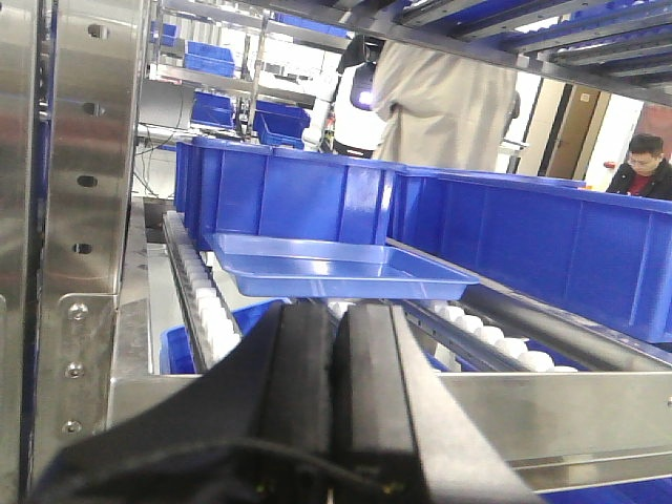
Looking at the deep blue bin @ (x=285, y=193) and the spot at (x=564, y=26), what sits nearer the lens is the deep blue bin @ (x=285, y=193).
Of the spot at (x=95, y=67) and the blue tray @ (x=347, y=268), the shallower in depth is the spot at (x=95, y=67).
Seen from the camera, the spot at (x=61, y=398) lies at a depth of 0.41 metres.
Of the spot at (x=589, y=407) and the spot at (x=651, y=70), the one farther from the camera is the spot at (x=651, y=70).
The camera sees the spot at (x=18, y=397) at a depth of 0.41 metres.
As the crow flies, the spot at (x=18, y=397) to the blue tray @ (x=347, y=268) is 0.48 metres.
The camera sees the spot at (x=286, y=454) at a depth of 0.07 metres.
